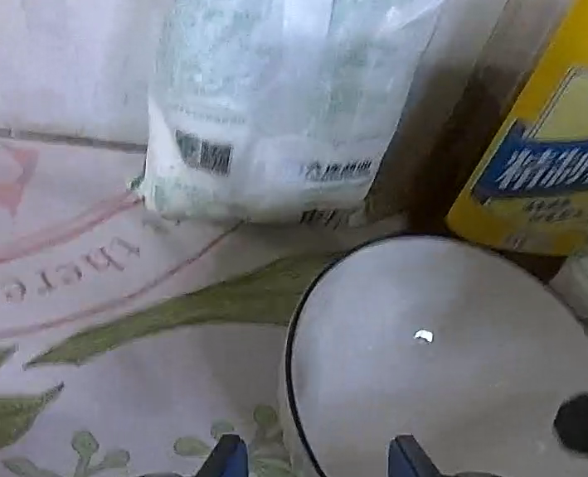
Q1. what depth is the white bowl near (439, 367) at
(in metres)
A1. 0.208

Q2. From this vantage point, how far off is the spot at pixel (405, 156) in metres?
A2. 0.292

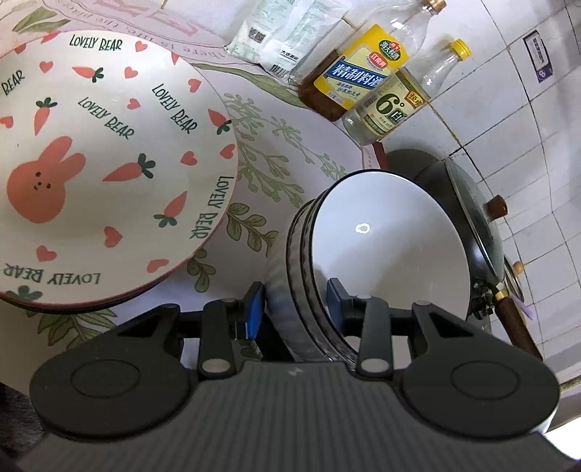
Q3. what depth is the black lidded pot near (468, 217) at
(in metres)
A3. 0.333

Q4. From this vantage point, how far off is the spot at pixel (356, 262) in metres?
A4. 0.199

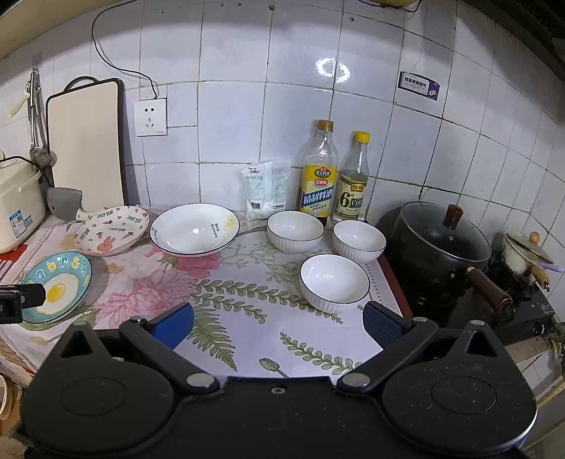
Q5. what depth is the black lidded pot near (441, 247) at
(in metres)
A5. 0.463

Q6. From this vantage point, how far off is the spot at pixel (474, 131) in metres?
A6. 0.548

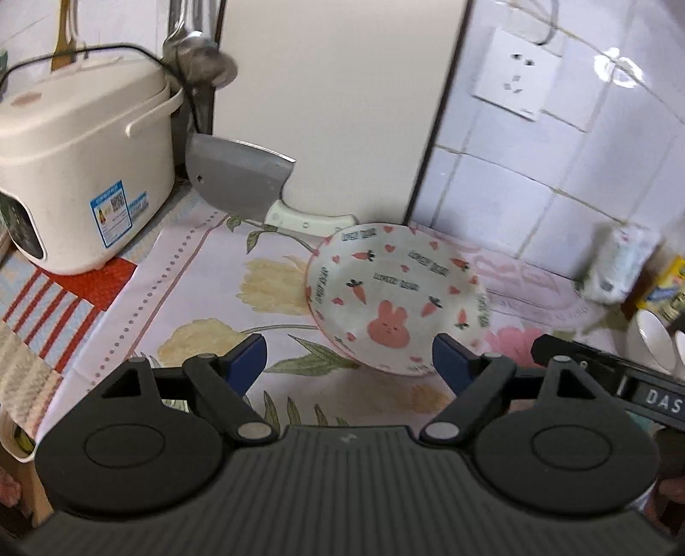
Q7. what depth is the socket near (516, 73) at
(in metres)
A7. 0.281

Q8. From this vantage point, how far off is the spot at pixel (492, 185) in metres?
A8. 0.395

